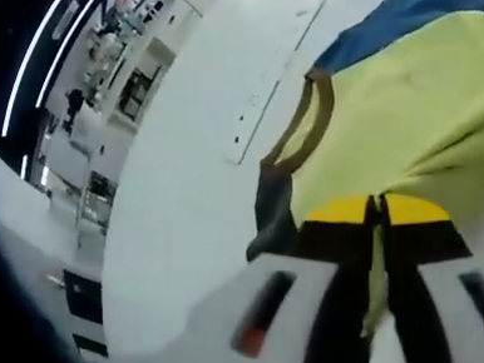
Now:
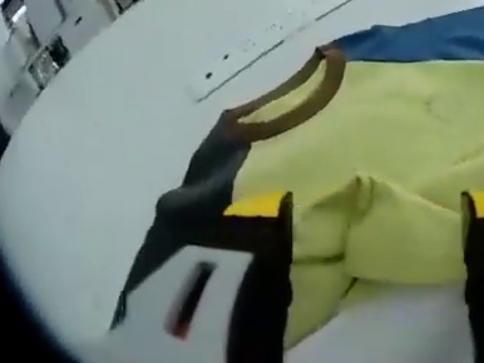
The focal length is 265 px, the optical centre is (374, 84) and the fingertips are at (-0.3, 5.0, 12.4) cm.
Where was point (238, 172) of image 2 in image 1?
[291, 200]
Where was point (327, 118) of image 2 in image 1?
[335, 128]
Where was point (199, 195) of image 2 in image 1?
[273, 232]
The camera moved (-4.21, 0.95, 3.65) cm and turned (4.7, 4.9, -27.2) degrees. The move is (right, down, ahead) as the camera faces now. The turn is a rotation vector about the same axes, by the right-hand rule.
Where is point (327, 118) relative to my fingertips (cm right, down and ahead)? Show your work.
Match in image 1: (335, 128)
Lens distortion: small
With the camera's turn undone = (335, 128) rotated by (-4.7, -4.9, 27.2) degrees = (290, 122)
Parallax in x = 290 - 327 = -37 px
Pixels from centre = 290 - 374 = -84 px
Depth = (focal length · move right - pixels from centre · move ahead) / parallax = (265 · (-4.21) - (-84) · 3.65) / (-37) = (-1115.65 - (-306.6)) / (-37) = -809.05 / (-37) = 21.9 cm
Right of the camera = (x - centre x) · depth / focal length = (327 - 374) · 21.9 / 265 = -3.9 cm
Down from the camera = (y - centre y) · depth / focal length = (118 - 84) · 21.9 / 265 = 2.8 cm
Offset = (right, down, depth) - fingertips = (-3.9, 2.8, 21.9) - (-0.3, 5.0, 12.4) = (-3.6, -2.2, 9.5) cm
Between the fingers? no
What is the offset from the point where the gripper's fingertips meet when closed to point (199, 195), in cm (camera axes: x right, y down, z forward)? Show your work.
Match in image 1: (273, 232)
Lens distortion: significant, but it mostly cancels in the depth
With the camera's turn undone = (273, 232) rotated by (-4.7, -4.9, 27.2) degrees = (173, 194)
Parallax in x = 173 - 199 = -26 px
Pixels from centre = 173 - 374 = -201 px
Depth = (focal length · move right - pixels from centre · move ahead) / parallax = (265 · (-4.21) - (-201) · 3.65) / (-26) = (-1115.65 - (-733.65)) / (-26) = -382 / (-26) = 14.7 cm
Right of the camera ≈ -12.5 cm
Down from the camera ≈ 8.0 cm
Offset = (right, down, depth) - fingertips = (-12.5, 8.0, 14.7) - (-0.3, 5.0, 12.4) = (-12.2, 3.0, 2.3) cm
Between the fingers? no
